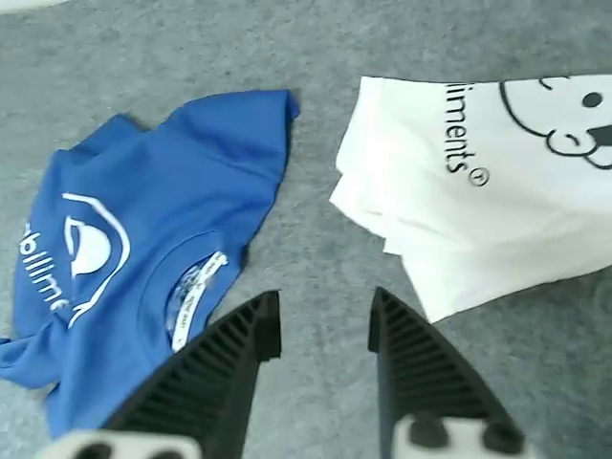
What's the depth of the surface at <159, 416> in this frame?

Roughly 0.084 metres.

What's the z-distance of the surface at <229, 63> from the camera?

That's 0.322 metres.

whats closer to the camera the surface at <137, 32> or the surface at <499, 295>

The nearer one is the surface at <499, 295>.

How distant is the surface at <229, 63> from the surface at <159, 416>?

approx 0.285 metres

